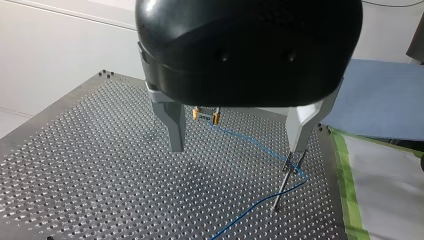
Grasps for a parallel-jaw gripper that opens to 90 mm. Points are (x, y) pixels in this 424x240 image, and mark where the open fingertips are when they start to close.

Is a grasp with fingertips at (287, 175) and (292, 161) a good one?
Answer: Yes

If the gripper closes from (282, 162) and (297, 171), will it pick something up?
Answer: Yes

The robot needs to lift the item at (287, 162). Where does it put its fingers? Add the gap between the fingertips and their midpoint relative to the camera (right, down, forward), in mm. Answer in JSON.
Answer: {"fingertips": [[277, 159], [301, 176]], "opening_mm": 60, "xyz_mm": [147, 76, 609]}

